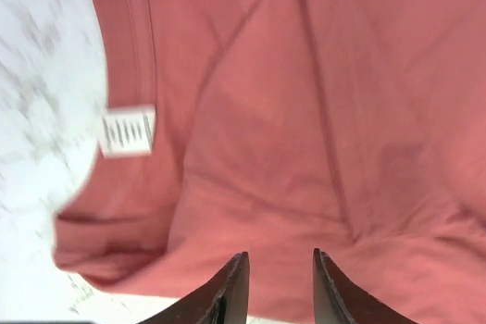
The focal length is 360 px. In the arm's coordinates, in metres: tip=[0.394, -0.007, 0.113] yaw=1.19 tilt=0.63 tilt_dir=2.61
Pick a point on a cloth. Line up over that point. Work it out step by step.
Cloth: pixel (390, 131)
Where the gripper would land: (263, 204)
Error right in the picture ≈ 0.087 m
Error up in the picture ≈ 0.049 m
Picture right, in the arm's axes = (cos(yaw), sin(yaw)) = (cos(1.19), sin(1.19)) = (0.372, 0.928)
Picture up, in the arm's axes = (-sin(yaw), cos(yaw)) = (-0.928, 0.372)
Move = error right * picture right + error up * picture up = 0.087 * (0.372, 0.928) + 0.049 * (-0.928, 0.372) = (-0.013, 0.099) m
New position = tip + move = (0.394, -0.007) + (-0.013, 0.099) = (0.381, 0.092) m
Distance to move = sqrt((-0.013)^2 + 0.099^2) = 0.100 m
Already lined up (within 0.02 m)? 0.100 >= 0.02, so no
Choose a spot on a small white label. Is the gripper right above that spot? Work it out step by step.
Small white label: pixel (128, 127)
Where the gripper would land: (263, 204)
Error right in the picture ≈ -0.084 m
Error up in the picture ≈ 0.053 m
Picture right, in the arm's axes = (cos(yaw), sin(yaw)) = (cos(1.19), sin(1.19)) = (0.372, 0.928)
Picture up, in the arm's axes = (-sin(yaw), cos(yaw)) = (-0.928, 0.372)
Move = error right * picture right + error up * picture up = -0.084 * (0.372, 0.928) + 0.053 * (-0.928, 0.372) = (-0.080, -0.058) m
New position = tip + move = (0.394, -0.007) + (-0.080, -0.058) = (0.314, -0.065) m
Distance to move = sqrt((-0.080)^2 + (-0.058)^2) = 0.099 m
Lined up (within 0.02 m)? 0.099 >= 0.02, so no
